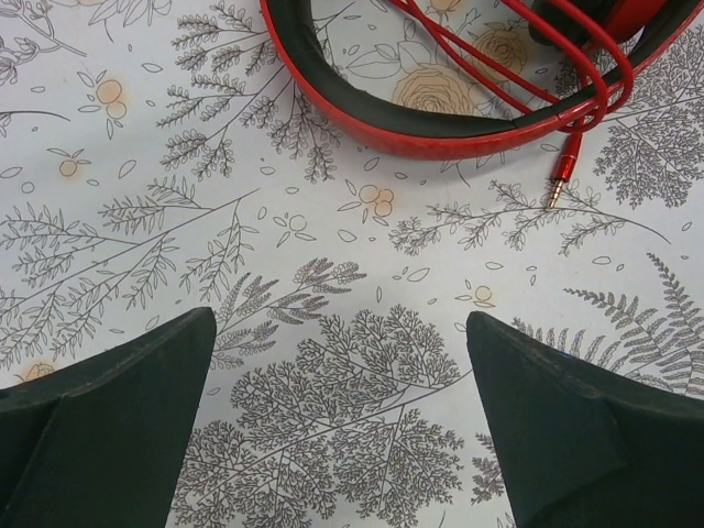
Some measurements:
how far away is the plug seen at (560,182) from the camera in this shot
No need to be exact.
Around 20 centimetres
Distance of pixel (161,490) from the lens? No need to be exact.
Around 11 centimetres
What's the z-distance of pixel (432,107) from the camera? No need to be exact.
Around 21 centimetres
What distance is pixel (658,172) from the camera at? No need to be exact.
Around 20 centimetres
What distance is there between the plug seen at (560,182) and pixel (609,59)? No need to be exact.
Around 6 centimetres
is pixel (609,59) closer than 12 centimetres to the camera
No
